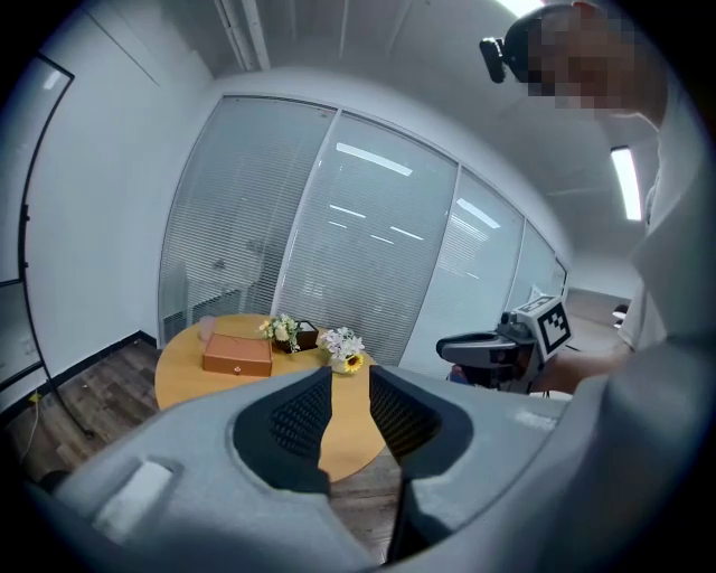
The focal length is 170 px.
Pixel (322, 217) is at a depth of 112.9cm.
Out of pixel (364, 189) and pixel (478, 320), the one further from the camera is pixel (478, 320).
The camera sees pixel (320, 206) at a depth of 111.4cm.
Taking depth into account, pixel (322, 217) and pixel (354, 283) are 52.5cm apart.
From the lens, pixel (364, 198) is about 115.3cm away.
